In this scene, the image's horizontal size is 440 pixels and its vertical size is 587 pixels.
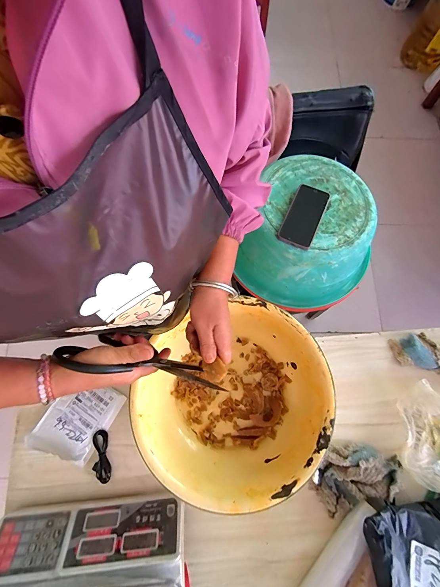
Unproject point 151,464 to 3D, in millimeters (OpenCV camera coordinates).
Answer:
(-111, 276, 443)

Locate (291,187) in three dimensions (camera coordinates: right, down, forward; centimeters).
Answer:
(17.5, -25.9, 66.8)

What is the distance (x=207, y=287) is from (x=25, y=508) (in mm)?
540

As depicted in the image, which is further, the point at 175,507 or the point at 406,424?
the point at 406,424

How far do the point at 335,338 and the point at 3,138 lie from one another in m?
0.644

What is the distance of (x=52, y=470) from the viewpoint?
0.536 metres

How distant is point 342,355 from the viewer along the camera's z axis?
2.044ft

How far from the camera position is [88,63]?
150 mm

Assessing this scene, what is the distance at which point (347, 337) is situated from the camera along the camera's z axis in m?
0.632

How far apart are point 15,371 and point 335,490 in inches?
22.76

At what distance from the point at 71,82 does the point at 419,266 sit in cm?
185.8

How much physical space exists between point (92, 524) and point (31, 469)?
6.60 inches

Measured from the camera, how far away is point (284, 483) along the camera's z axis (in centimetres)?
44.8

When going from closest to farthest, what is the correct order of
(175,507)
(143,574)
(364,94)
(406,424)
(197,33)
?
1. (197,33)
2. (143,574)
3. (175,507)
4. (406,424)
5. (364,94)

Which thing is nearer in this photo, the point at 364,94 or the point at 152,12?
the point at 152,12

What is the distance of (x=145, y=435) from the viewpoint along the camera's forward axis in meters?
0.460

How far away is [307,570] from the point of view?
1.625 ft

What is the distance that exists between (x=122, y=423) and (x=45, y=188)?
0.517 meters

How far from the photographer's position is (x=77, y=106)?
0.159 metres

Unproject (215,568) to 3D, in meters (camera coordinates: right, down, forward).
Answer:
(-0.009, 0.501, 0.499)

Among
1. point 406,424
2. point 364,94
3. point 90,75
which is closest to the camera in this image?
point 90,75

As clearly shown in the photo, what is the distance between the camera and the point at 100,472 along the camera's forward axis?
0.534 meters
